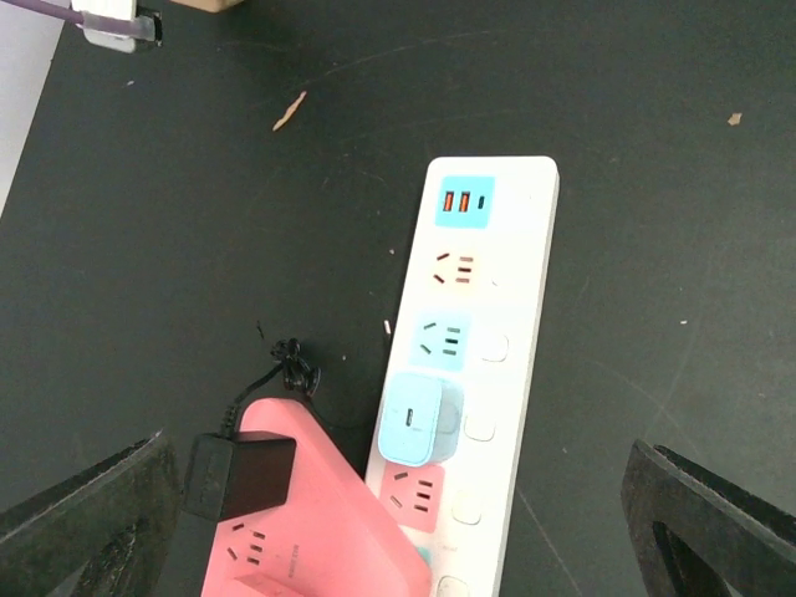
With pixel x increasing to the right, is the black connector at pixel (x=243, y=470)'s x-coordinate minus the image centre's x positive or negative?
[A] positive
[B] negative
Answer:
B
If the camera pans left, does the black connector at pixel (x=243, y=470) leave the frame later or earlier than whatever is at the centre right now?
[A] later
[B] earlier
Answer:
A
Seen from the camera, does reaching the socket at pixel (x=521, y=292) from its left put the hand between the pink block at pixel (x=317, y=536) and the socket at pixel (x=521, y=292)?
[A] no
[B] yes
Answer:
B
